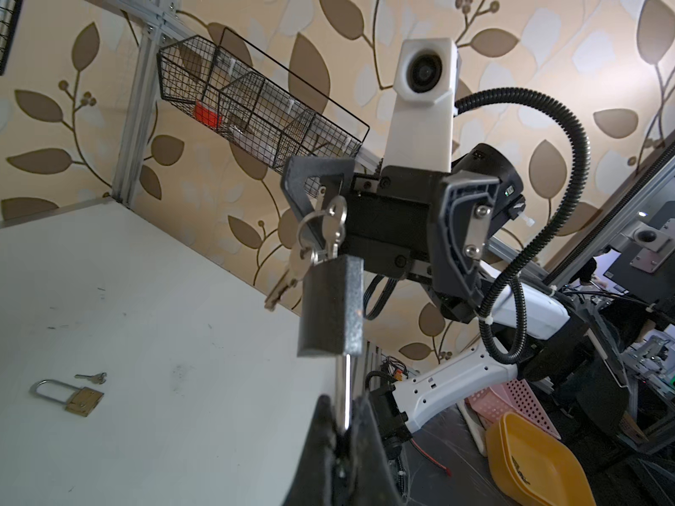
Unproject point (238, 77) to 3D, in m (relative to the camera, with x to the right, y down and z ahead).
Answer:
(-0.210, -0.351, 0.610)

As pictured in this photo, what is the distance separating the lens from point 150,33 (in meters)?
0.61

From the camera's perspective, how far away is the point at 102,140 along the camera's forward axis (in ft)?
2.15

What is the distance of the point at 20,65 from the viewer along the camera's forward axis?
0.46 m

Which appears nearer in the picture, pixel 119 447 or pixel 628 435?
pixel 119 447

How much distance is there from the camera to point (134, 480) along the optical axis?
35.6cm

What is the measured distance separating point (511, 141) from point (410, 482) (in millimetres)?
670

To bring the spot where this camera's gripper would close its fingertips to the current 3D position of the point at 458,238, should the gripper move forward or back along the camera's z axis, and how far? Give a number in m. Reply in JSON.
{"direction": "forward", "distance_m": 0.061}

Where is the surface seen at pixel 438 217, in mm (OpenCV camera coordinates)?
(42, -14, 115)

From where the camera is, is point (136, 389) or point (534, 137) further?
point (534, 137)

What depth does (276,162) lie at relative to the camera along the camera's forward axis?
54.7cm

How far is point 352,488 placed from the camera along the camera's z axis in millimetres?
62

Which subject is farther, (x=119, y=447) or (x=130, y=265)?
(x=130, y=265)

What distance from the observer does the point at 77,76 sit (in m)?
0.54

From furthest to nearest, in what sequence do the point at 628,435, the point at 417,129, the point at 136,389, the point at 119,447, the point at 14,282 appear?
the point at 628,435, the point at 14,282, the point at 136,389, the point at 119,447, the point at 417,129

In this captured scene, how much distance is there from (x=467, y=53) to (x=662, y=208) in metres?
0.55

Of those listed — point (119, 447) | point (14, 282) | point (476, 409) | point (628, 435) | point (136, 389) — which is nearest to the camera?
point (119, 447)

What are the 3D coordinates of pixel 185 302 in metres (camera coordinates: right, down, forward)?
(-0.315, 0.096, 0.597)

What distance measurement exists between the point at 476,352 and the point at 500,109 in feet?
1.49

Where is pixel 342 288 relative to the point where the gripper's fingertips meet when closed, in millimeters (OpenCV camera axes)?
(0, -41, -8)

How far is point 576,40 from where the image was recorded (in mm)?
510

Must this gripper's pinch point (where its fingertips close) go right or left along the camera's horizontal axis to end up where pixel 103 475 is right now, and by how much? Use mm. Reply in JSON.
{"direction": "left", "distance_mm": 282}

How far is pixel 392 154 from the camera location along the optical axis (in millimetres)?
192

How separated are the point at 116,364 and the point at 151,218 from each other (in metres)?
0.48

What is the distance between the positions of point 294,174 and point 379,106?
0.56 metres

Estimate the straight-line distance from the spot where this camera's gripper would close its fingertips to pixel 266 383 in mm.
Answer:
509

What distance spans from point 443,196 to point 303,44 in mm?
626
